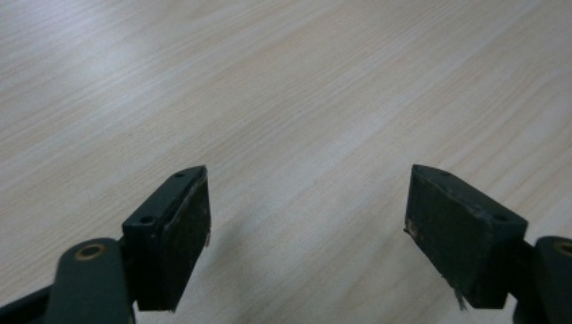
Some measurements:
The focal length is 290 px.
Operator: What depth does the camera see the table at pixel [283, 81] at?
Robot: approximately 0.153 m
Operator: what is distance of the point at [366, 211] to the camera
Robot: approximately 0.119 m
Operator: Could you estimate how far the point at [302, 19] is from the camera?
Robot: approximately 0.177 m
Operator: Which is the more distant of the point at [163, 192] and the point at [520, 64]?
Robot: the point at [520, 64]
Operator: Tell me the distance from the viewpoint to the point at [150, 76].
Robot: approximately 0.157 m
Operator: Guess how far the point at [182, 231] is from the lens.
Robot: approximately 0.075 m
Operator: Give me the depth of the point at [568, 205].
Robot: approximately 0.118 m
